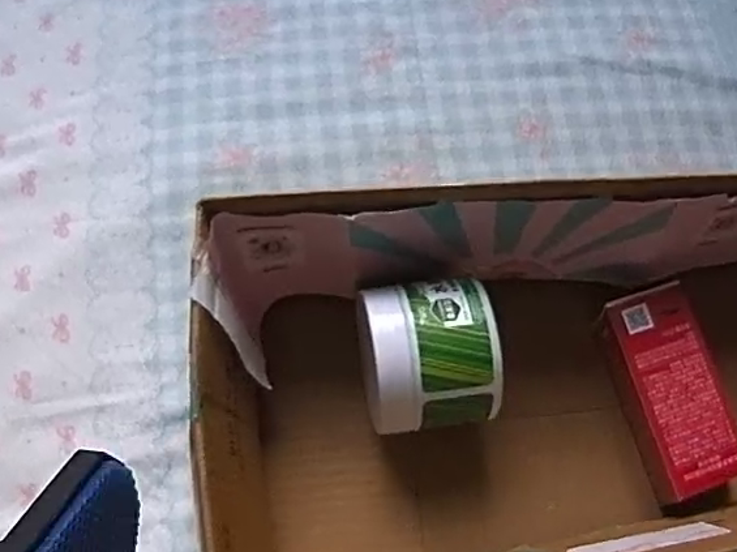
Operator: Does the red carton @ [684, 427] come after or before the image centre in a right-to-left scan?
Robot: Before.
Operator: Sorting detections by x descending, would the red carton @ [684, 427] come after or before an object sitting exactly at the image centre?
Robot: Before.
